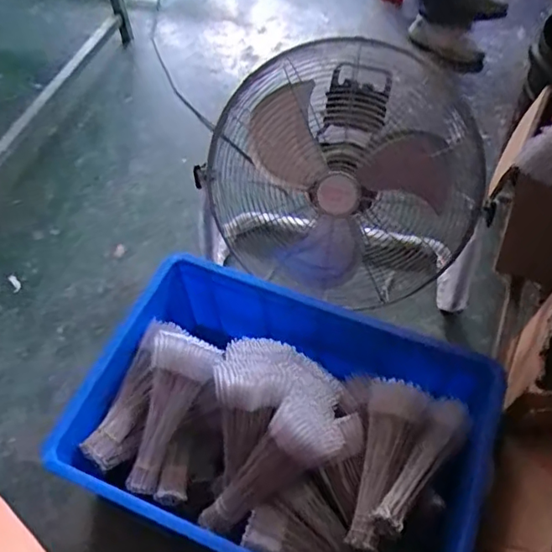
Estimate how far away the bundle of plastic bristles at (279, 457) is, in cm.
78.9
